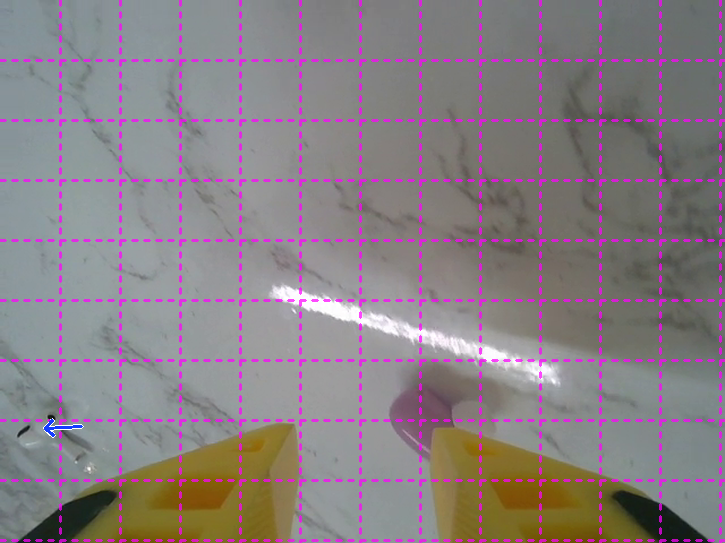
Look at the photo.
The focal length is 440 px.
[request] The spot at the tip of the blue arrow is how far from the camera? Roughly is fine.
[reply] Roughly 21 cm.
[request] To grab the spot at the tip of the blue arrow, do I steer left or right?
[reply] Left.
